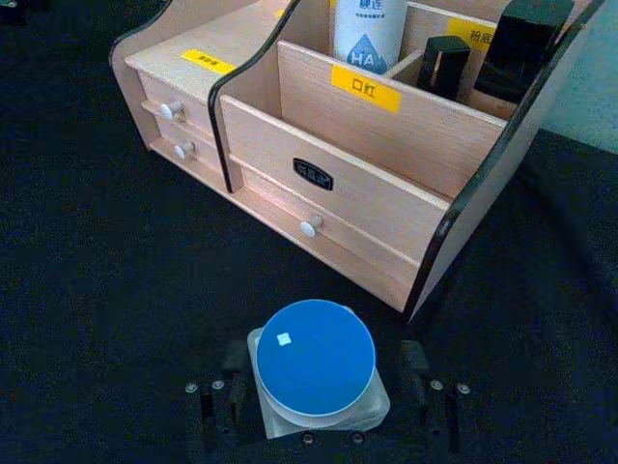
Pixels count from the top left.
Prompt: Quick one: the surface at (310, 121) or the surface at (68, 24), which is farther out from the camera?
Response: The surface at (68, 24)

Prompt: nearer the camera? the surface at (421, 193) or the surface at (340, 211)
Response: The surface at (421, 193)

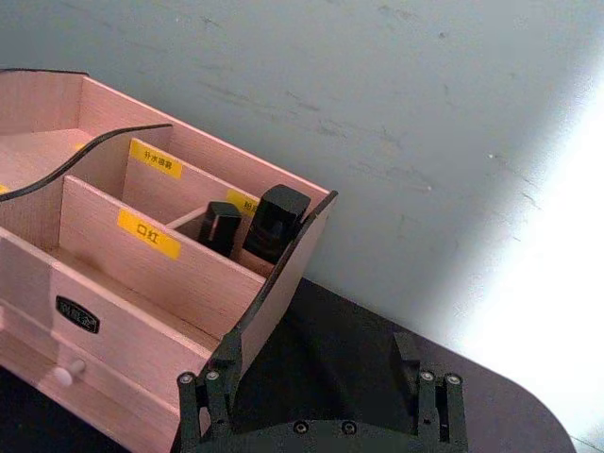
Prompt: Quick one: the surface at (310, 244) or the surface at (557, 338), which is farther out from the camera?
Response: The surface at (557, 338)

Prompt: nearer the camera? the surface at (434, 27) or the surface at (226, 60)
Response: The surface at (434, 27)

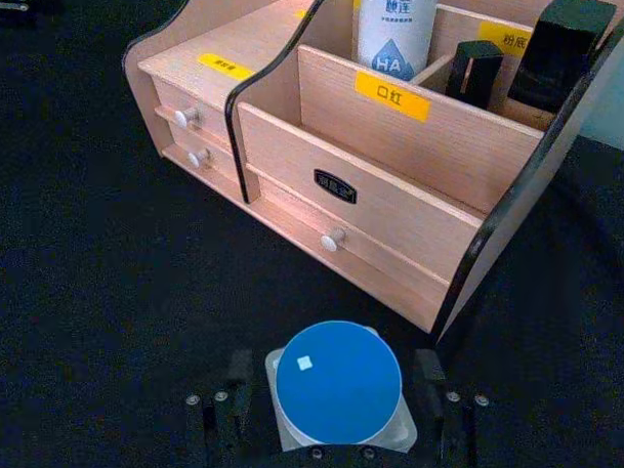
Prompt: Quick one: the surface at (560, 378) or the surface at (342, 27), which is farther out from the camera?
Response: The surface at (342, 27)

Prompt: nearer the camera? the surface at (148, 138) or the surface at (194, 122)
Response: The surface at (194, 122)

